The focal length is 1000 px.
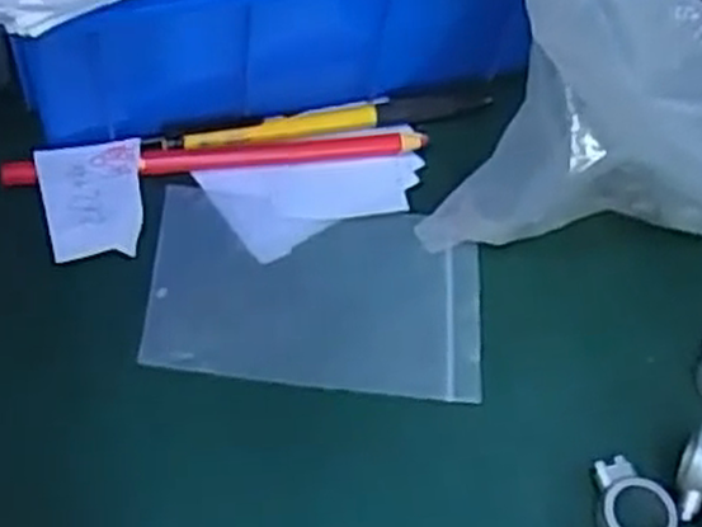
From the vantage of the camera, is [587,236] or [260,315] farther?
[587,236]

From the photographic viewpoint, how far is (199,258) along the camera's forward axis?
381 mm

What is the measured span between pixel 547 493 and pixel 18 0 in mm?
241

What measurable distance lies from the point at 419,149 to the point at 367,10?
6.8 centimetres

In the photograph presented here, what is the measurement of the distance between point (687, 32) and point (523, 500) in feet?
0.55

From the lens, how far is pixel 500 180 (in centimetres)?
38.8

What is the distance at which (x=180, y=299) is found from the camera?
37.2cm

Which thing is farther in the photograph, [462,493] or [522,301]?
[522,301]

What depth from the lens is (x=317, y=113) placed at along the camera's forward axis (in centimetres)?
41.7

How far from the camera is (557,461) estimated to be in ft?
1.18

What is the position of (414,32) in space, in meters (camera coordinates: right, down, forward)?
(0.025, -0.090, 0.395)

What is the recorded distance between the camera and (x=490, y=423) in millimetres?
365

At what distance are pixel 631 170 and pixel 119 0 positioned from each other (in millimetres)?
208

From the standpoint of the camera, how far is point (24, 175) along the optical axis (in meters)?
0.39

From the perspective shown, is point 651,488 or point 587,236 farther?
point 587,236

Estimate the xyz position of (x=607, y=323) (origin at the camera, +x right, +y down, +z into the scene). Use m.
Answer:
(0.099, 0.023, 0.393)

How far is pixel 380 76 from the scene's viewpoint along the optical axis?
0.42 metres

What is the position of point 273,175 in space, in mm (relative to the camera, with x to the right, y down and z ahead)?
(-32, -35, 409)

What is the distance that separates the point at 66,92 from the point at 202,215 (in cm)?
7.2

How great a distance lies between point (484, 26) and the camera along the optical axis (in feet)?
1.32

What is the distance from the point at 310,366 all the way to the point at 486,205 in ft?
0.30
